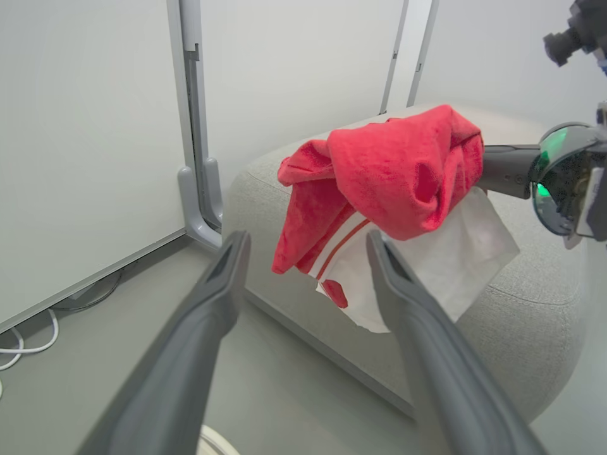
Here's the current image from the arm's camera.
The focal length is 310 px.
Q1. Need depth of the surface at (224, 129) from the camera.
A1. roughly 79.6 cm

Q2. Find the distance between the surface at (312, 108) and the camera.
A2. roughly 106.3 cm

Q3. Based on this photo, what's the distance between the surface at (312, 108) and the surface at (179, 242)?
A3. roughly 62.0 cm

